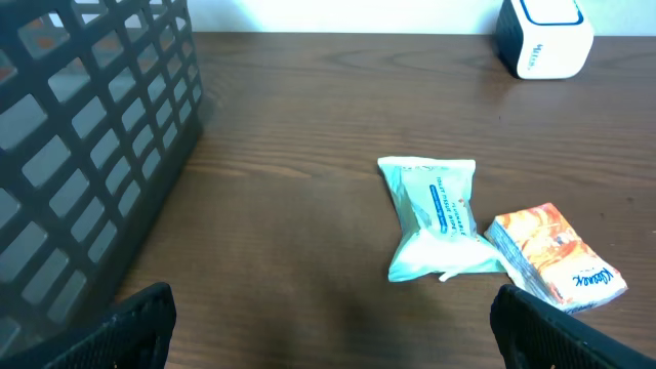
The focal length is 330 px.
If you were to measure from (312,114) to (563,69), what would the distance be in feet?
1.06

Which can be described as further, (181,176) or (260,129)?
(260,129)

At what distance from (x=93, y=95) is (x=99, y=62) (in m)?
0.03

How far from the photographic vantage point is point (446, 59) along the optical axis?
1.552 ft

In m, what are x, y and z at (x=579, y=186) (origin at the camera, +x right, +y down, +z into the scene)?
(0.228, 0.001, 0.300)

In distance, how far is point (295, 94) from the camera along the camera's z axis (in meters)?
0.41

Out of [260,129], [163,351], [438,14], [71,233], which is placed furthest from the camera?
[438,14]

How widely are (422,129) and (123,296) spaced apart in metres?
0.31

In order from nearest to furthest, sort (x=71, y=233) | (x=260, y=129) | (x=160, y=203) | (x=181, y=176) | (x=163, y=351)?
(x=163, y=351) < (x=71, y=233) < (x=160, y=203) < (x=181, y=176) < (x=260, y=129)

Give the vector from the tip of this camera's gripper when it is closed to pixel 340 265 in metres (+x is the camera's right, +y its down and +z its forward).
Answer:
(0.009, 0.026, 0.151)

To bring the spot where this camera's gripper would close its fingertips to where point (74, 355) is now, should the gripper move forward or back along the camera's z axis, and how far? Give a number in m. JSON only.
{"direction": "back", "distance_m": 0.032}

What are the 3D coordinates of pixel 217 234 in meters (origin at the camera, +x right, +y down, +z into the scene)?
(-0.090, 0.039, 0.266)

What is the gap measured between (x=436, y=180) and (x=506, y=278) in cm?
8.6

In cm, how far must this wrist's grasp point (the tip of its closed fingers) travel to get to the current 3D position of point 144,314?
4.8

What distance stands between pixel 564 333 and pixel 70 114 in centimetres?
21.7

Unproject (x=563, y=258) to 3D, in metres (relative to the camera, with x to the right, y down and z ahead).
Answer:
(0.151, 0.048, 0.213)

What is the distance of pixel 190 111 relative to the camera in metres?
0.32

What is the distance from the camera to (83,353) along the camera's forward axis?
6.5 cm

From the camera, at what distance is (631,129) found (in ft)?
1.17

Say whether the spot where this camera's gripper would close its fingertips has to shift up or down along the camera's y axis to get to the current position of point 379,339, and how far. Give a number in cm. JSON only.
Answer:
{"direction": "down", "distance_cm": 6.4}

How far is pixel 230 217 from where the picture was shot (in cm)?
27.7

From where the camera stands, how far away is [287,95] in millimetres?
409

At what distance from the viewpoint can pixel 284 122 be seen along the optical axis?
37.0cm

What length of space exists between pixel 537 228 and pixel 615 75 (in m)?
0.36

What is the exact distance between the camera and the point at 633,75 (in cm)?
43.8

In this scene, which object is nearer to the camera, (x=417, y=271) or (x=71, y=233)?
(x=71, y=233)

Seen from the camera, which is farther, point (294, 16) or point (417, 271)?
point (294, 16)
